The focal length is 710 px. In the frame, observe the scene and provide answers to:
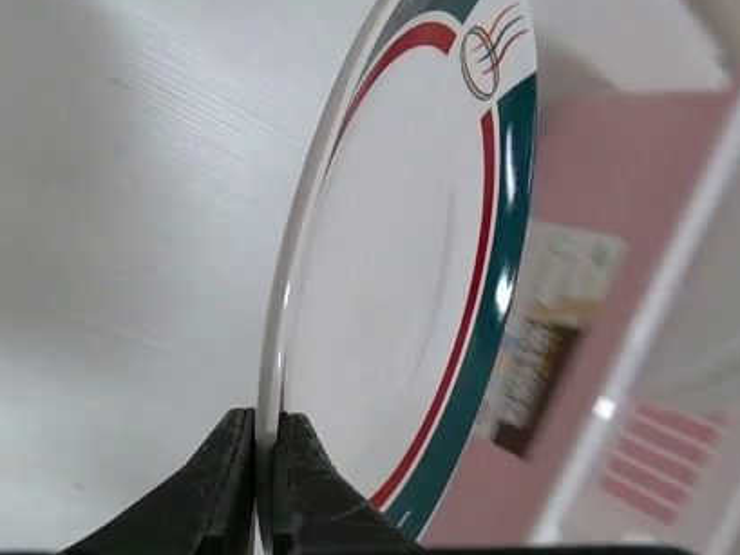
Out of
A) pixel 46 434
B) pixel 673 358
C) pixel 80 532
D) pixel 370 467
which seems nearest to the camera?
pixel 370 467

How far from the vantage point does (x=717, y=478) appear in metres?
0.631

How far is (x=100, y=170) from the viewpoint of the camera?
336 mm

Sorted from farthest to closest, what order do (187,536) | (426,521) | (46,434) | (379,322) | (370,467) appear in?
(46,434) > (426,521) > (370,467) > (379,322) > (187,536)

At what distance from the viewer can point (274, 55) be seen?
384mm

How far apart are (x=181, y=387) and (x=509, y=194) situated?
0.762 ft

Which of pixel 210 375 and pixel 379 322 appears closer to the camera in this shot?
pixel 379 322

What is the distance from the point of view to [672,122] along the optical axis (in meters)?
0.459

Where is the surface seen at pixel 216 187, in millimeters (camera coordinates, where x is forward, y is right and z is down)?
(380, -83, -48)

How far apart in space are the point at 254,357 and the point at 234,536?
13.41 inches

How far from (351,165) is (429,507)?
13.5 centimetres

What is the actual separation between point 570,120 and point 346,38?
18.9cm

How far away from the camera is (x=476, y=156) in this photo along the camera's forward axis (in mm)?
226

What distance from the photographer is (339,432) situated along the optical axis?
0.616ft

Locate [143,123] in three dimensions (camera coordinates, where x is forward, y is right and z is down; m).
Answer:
(0.346, -0.111, -0.075)

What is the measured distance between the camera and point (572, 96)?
55.7 centimetres

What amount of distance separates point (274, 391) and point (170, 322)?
10.86 inches

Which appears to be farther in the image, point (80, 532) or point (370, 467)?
point (80, 532)

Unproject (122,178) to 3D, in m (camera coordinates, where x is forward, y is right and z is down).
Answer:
(0.344, -0.122, -0.049)

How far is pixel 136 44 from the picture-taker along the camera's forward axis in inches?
13.16

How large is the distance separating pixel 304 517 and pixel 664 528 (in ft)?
2.135

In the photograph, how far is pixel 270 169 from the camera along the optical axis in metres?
0.400

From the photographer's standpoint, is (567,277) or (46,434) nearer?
(46,434)
